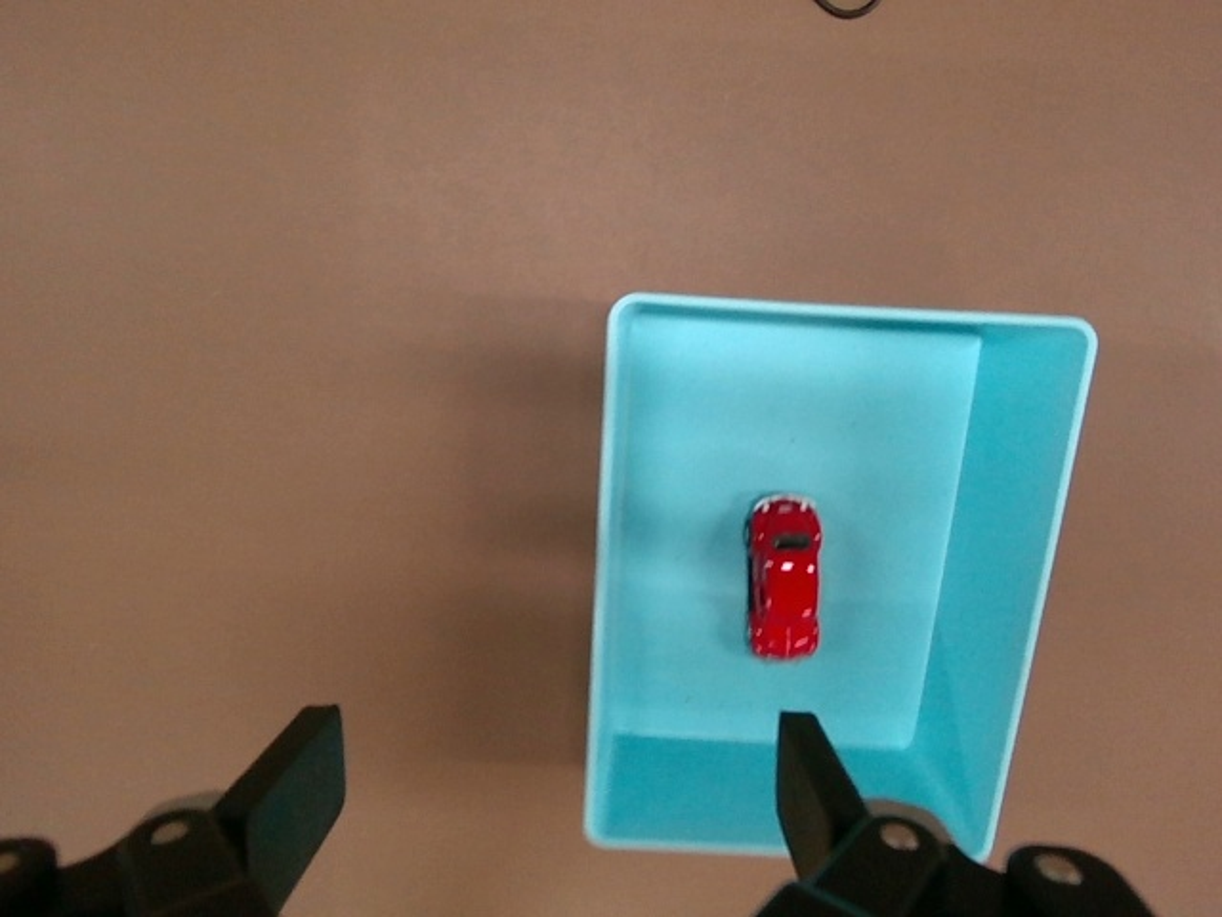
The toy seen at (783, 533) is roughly 0.04 meters across.
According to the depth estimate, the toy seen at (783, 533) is 0.45 meters from the camera.
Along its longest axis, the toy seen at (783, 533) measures 0.10 meters.
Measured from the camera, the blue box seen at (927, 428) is 0.47 meters away.
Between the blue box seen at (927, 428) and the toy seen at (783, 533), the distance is 0.12 meters.
